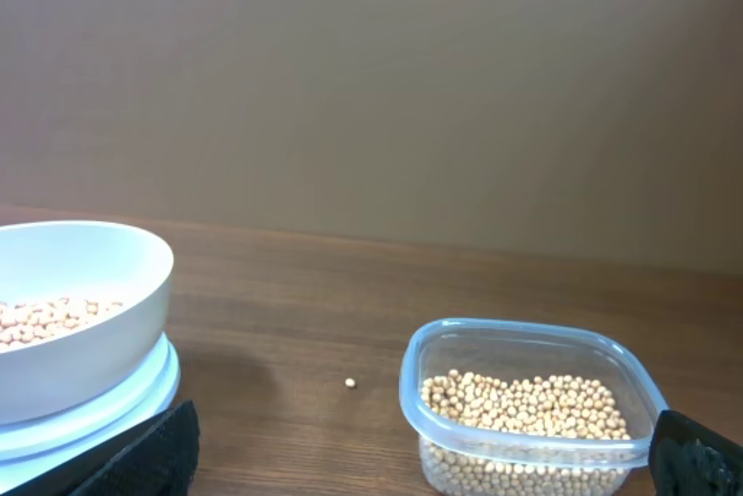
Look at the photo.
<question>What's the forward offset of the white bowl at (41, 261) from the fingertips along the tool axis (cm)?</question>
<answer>24 cm</answer>
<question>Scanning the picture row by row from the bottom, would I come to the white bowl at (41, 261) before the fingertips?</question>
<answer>No</answer>
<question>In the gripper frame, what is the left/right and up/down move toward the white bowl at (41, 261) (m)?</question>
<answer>Left: 0.29 m, down: 0.07 m</answer>
